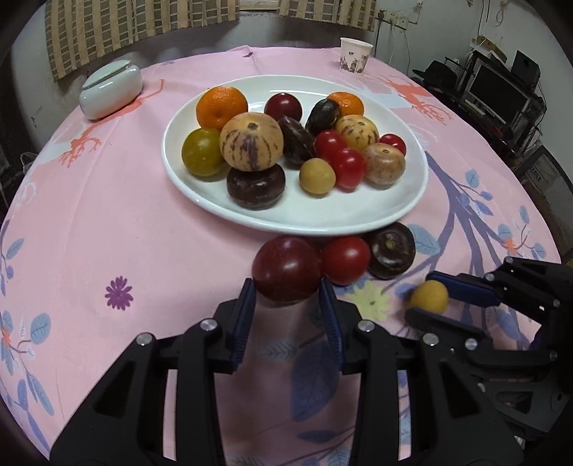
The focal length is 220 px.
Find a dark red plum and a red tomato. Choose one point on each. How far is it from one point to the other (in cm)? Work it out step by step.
Dark red plum: at (287, 269), depth ≈ 10.9 cm
Red tomato: at (346, 260), depth ≈ 12.3 cm
Gap across the image ≈ 3.4 cm
Depth gap = 12.3 - 10.9 = 1.4 cm
Distance = √(gap across the image² + depth gap²) = √(3.4² + 1.4²) = 3.7 cm
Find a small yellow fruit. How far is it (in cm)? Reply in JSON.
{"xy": [429, 296], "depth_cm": 10.7}
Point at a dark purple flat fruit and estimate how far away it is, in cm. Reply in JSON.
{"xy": [391, 253], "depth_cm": 13.4}
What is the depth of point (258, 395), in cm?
9.7
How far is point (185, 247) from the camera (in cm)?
14.4
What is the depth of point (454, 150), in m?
0.25
